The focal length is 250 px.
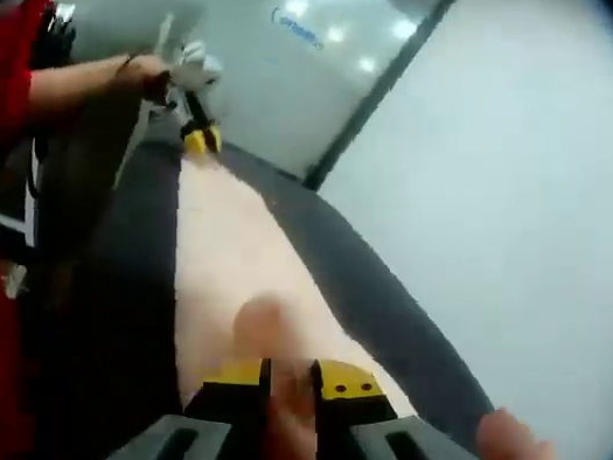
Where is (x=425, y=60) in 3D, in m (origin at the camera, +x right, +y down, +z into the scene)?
(0.538, -0.769, 0.818)

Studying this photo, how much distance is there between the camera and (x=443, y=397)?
0.841 feet

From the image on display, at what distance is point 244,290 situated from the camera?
207 millimetres

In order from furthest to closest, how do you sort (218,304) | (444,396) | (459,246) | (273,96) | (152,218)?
1. (273,96)
2. (459,246)
3. (444,396)
4. (152,218)
5. (218,304)

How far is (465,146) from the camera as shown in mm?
631

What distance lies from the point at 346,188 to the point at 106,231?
89.3 cm

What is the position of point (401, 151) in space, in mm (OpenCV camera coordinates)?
(343, -289, 820)

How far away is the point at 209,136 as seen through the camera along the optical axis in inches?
15.38

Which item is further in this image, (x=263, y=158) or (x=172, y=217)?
(x=263, y=158)

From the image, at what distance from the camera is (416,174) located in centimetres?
75.1

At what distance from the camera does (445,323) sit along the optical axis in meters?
0.545

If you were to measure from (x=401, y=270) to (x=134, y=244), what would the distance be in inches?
27.14

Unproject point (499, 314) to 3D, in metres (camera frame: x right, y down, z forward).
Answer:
(0.478, 0.196, 0.444)

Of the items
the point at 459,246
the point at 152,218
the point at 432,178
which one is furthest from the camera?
the point at 432,178

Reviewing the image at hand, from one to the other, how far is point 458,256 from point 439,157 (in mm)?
330

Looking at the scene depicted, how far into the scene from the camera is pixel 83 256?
128 mm

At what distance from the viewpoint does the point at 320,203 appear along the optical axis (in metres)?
0.878

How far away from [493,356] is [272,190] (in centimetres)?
69.9

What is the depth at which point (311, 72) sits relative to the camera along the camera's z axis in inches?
32.20

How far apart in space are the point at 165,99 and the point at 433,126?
812 mm

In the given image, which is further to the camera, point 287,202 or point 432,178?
point 432,178

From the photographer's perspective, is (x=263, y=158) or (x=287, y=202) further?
(x=263, y=158)

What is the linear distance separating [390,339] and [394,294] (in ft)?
0.680
